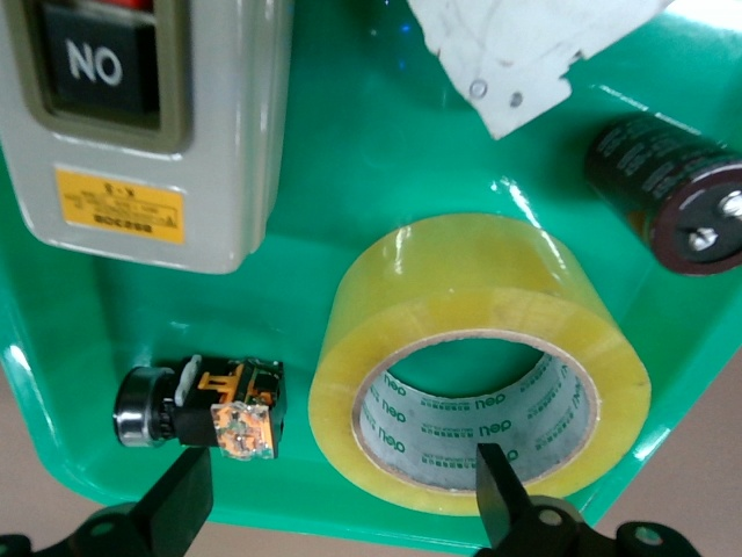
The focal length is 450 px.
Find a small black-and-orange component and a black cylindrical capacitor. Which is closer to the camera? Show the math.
Small black-and-orange component: at (202, 409), depth ≈ 18.4 cm
Black cylindrical capacitor: at (674, 197), depth ≈ 10.4 cm
Comparison: 10.4 < 18.4
Answer: black cylindrical capacitor
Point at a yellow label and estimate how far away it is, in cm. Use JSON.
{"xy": [122, 207], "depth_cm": 11.1}
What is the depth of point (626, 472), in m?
0.192
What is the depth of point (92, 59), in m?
0.091
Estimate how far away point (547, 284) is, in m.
0.128
